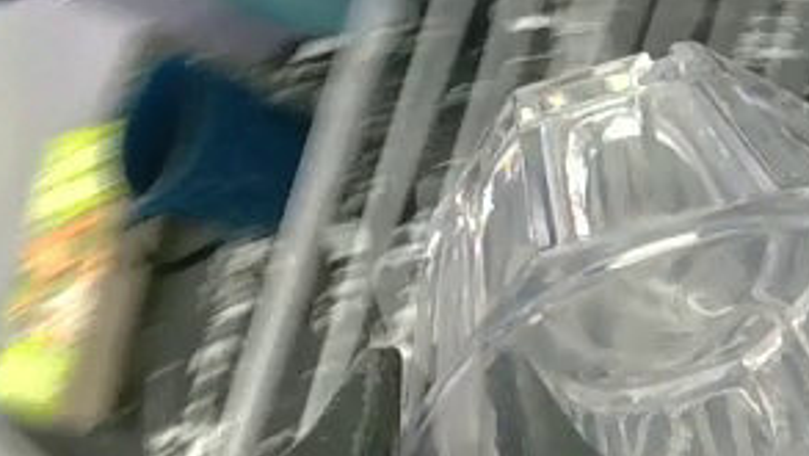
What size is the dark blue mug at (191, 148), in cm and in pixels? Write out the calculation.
True size ≈ 10.1 cm
Endpoints: (124, 127), (290, 179)
Apparent size = √((290 - 124)² + (179 - 127)²) = 174 px
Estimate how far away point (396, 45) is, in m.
0.590
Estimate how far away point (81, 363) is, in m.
0.692
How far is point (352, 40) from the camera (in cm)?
61.1
